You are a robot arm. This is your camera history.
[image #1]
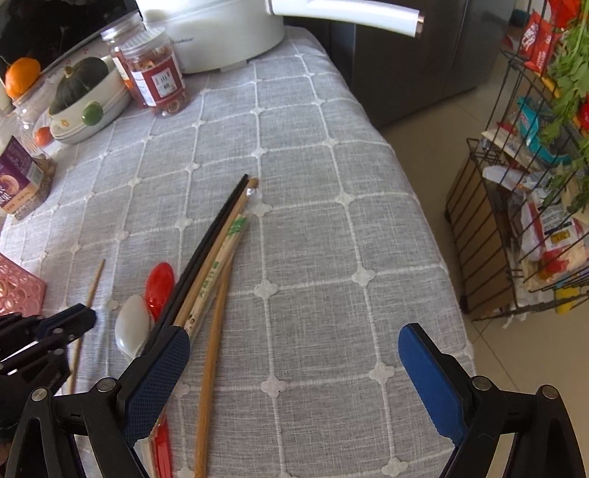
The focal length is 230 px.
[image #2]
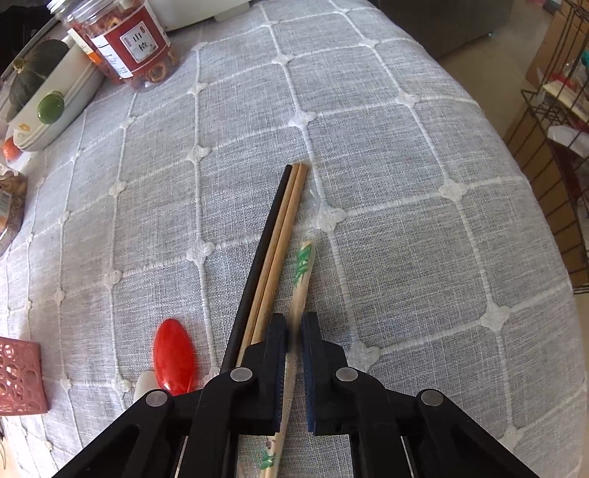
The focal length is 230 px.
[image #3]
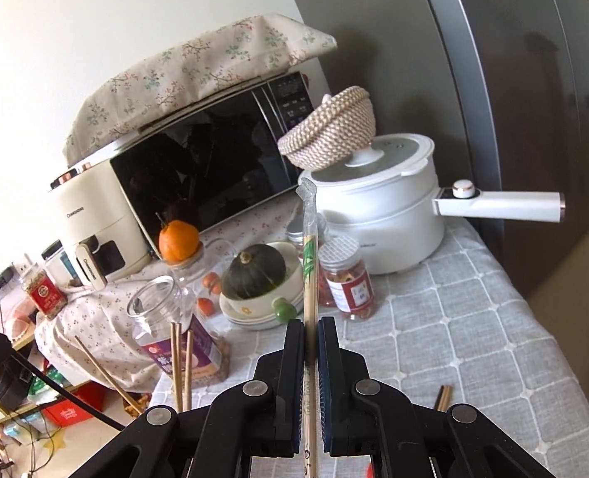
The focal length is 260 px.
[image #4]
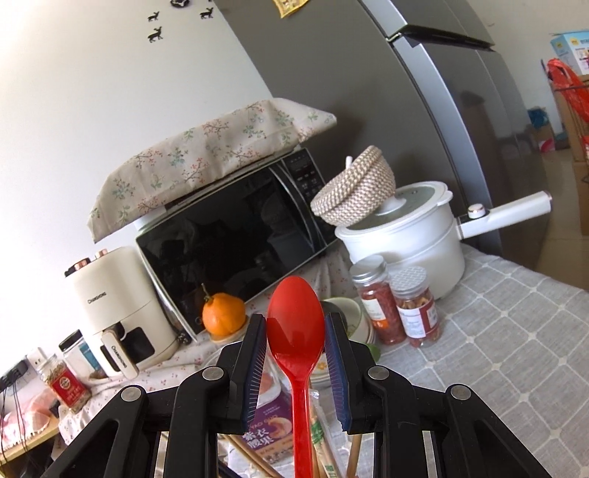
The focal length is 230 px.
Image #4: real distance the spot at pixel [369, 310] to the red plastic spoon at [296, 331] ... 12.8 in
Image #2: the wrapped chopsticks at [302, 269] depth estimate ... 5.1 in
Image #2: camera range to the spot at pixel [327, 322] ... 4.9 in
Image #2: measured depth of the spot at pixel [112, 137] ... 7.5 in
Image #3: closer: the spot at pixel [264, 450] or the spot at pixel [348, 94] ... the spot at pixel [264, 450]
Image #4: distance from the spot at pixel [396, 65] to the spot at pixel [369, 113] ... 6.6 in
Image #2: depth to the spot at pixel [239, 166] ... 6.2 in
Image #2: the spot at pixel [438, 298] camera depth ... 4.6 in
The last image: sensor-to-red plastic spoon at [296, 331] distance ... 4.7 in
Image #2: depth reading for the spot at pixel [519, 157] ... 12.5 in
